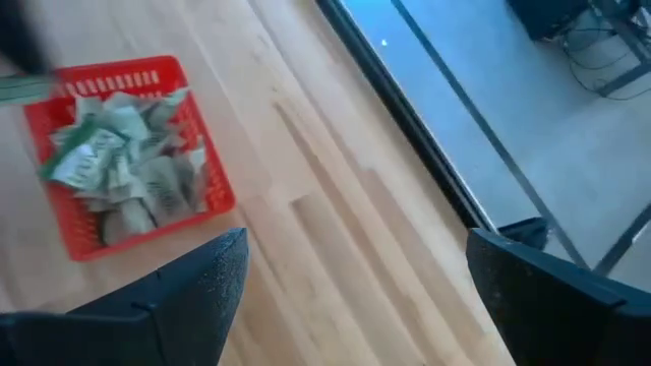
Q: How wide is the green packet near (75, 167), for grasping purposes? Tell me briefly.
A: Approximately 4.7 cm.
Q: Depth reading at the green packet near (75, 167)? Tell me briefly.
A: It's 22.7 cm away.
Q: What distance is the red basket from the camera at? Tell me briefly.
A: 29.2 cm or so.
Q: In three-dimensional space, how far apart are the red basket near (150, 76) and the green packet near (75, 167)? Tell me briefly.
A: My estimate is 10.7 cm.
